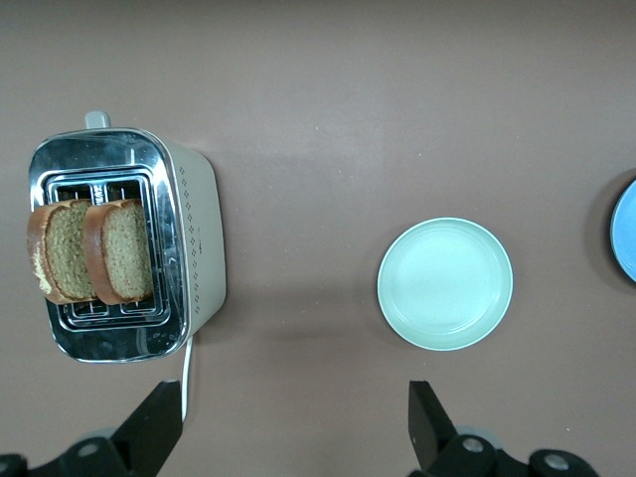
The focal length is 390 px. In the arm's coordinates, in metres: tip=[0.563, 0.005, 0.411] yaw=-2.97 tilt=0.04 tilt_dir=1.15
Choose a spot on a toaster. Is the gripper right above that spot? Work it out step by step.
Toaster: at (100, 163)
Spot straight below the gripper: (321, 250)
Offset right in the image ≈ -0.218 m
Offset up in the image ≈ 0.120 m
Image right, in the arm's axes = (cos(yaw), sin(yaw)) = (cos(-2.97), sin(-2.97)) = (-0.985, -0.171)
Image up, in the arm's axes = (-sin(yaw), cos(yaw)) = (0.171, -0.985)
Move = offset right × image right + offset up × image up = -0.218 × (-0.985, -0.171) + 0.120 × (0.171, -0.985) = (0.235, -0.081) m
Target = tip + move = (0.563, 0.005) + (0.235, -0.081) = (0.798, -0.076) m
Distance to move = √(0.235² + (-0.081)²) = 0.249 m
Lined up (within 0.02 m)? 0.249 ≥ 0.02, so no
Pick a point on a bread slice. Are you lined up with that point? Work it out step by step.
Bread slice: at (54, 234)
Spot straight below the gripper: (321, 250)
Offset right in the image ≈ -0.250 m
Offset up in the image ≈ 0.051 m
Image right, in the arm's axes = (cos(yaw), sin(yaw)) = (cos(-2.97), sin(-2.97)) = (-0.985, -0.171)
Image up, in the arm's axes = (-sin(yaw), cos(yaw)) = (0.171, -0.985)
Move = offset right × image right + offset up × image up = -0.250 × (-0.985, -0.171) + 0.051 × (0.171, -0.985) = (0.255, -0.007) m
Target = tip + move = (0.563, 0.005) + (0.255, -0.007) = (0.818, -0.002) m
Distance to move = √(0.255² + (-0.007)²) = 0.255 m
Lined up (within 0.02 m)? 0.255 ≥ 0.02, so no
